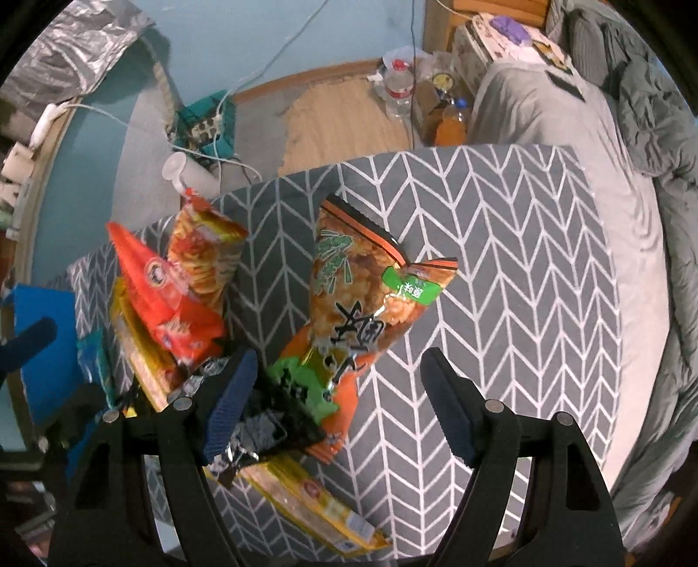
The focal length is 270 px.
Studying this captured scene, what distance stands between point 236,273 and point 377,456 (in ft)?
0.609

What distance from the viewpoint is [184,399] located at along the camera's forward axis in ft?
0.236

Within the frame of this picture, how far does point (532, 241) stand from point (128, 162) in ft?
3.575

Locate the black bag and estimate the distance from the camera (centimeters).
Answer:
[261, 428], 13.5 centimeters

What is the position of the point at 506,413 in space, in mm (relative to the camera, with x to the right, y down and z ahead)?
(52, 40, 63)

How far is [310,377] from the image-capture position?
130 millimetres

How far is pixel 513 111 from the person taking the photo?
48.3 cm

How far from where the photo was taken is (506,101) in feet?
1.615

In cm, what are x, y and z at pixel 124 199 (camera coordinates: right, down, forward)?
(-71.1, -27.7, 65.1)

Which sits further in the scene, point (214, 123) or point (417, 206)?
point (214, 123)

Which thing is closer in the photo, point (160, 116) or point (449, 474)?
point (449, 474)

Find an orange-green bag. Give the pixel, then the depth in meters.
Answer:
[361,297], 0.123 meters

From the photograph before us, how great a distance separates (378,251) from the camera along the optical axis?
13.1 centimetres

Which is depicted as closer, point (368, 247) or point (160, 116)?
point (368, 247)

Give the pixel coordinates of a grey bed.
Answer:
[611, 217]

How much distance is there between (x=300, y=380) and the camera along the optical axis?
0.132 metres

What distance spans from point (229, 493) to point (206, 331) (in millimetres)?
181

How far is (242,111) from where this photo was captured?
40.80 inches

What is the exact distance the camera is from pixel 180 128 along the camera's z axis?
90.6 centimetres

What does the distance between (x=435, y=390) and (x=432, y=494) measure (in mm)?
163
